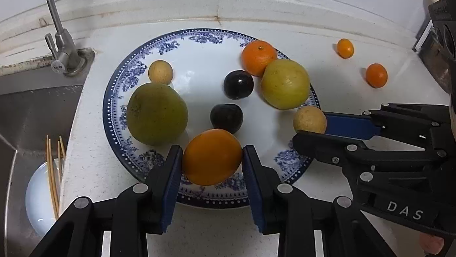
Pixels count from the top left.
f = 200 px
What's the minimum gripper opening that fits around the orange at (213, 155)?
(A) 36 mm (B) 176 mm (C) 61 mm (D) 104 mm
(A) 36 mm
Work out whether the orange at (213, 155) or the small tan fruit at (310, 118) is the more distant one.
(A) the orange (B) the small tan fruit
(B) the small tan fruit
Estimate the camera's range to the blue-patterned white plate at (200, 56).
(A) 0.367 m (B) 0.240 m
(B) 0.240 m
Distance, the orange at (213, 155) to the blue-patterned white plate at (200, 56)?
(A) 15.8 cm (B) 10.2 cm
(A) 15.8 cm
